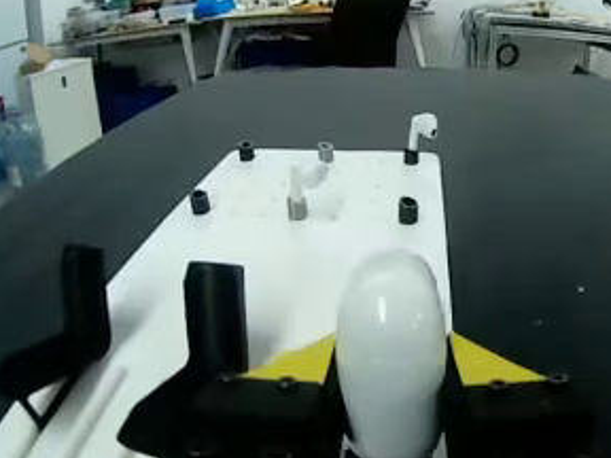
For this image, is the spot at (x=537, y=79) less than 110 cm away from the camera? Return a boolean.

true

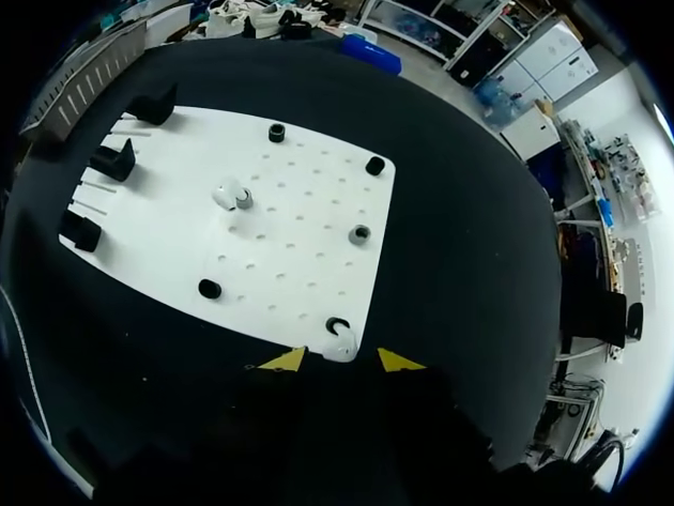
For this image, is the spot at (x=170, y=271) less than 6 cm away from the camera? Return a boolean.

false

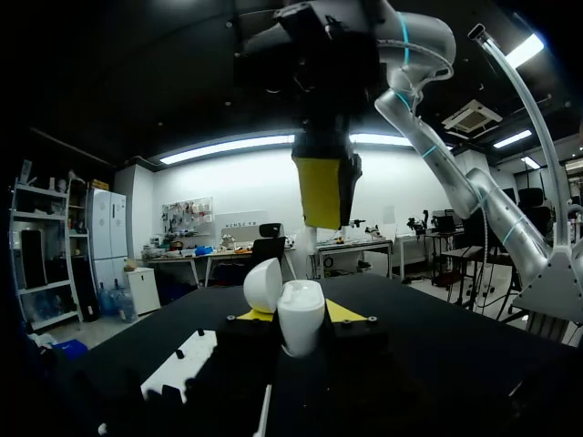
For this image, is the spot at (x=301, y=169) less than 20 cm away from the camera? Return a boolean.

true

